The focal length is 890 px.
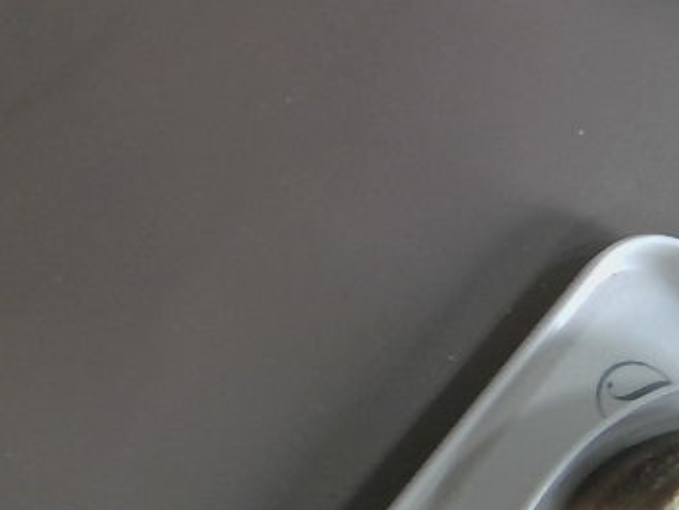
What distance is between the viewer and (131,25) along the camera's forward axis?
297mm

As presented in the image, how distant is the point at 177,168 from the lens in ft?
0.95

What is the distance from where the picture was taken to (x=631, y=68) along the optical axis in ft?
1.22

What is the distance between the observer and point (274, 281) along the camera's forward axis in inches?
11.65

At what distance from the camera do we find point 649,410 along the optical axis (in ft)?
0.88

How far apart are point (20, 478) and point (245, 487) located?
65 millimetres

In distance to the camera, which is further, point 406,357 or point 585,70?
point 585,70

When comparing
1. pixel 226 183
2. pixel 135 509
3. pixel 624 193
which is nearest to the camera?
pixel 135 509

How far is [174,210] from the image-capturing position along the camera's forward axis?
287 mm

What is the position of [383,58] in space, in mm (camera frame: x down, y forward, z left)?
(-74, 336, -17)

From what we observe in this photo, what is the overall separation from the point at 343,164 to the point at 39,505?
14.4 centimetres

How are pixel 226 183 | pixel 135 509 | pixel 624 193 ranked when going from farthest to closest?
pixel 624 193
pixel 226 183
pixel 135 509

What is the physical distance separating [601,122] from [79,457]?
0.773ft

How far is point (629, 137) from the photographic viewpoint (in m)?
0.36

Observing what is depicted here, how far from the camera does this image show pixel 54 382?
0.27 meters

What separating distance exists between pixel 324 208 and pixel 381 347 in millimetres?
51

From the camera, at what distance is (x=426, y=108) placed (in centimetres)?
33.7

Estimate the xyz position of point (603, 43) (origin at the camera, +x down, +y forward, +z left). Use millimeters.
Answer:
(-90, 372, -112)

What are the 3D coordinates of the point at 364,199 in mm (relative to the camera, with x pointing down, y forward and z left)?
(-20, 316, -9)

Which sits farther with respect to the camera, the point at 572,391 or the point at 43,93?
the point at 572,391

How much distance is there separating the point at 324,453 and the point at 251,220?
7.9 cm

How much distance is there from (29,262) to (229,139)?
7.4 centimetres

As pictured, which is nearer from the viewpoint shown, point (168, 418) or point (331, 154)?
point (168, 418)
